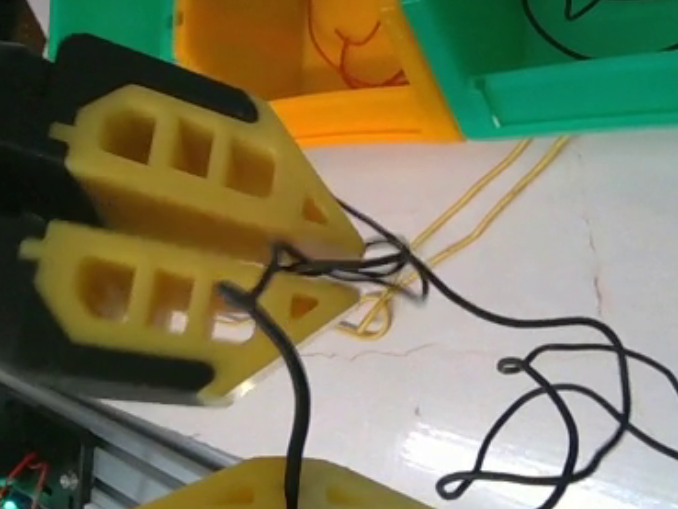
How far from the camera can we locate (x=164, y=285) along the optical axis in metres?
0.127

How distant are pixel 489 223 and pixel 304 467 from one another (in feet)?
0.782

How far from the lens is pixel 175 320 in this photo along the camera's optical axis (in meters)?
0.131

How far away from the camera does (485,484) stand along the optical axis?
31.4 cm

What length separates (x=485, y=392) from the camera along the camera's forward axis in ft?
1.027

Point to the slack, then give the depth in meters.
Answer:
[588,326], 0.286 meters

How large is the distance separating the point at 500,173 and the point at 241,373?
0.206 metres

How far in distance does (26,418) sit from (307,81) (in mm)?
358

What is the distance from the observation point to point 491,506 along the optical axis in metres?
0.312

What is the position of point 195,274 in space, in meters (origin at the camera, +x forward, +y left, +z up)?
(0.128, 0.026, -0.004)

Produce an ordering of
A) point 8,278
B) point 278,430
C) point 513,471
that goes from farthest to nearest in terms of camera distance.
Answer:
point 278,430
point 513,471
point 8,278

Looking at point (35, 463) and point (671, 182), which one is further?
point (35, 463)

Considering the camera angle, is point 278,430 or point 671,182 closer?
point 671,182

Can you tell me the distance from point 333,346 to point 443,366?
0.063m

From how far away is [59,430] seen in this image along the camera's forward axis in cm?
51.8

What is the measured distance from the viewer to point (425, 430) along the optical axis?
0.333 metres

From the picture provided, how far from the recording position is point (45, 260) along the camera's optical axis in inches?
4.58

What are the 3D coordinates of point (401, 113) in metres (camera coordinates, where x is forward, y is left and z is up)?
(0.290, -0.025, 0.057)
